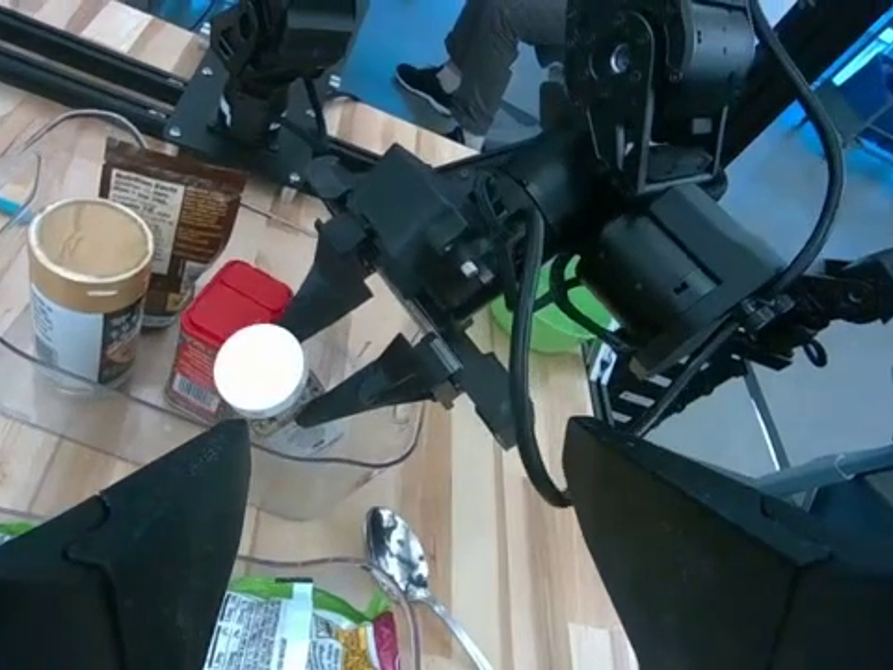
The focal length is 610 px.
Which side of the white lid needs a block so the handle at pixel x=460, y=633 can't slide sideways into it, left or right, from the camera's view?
right
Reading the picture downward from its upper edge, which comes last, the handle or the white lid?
the handle
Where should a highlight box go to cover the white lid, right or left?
left
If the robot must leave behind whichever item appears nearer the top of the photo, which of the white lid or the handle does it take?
the handle
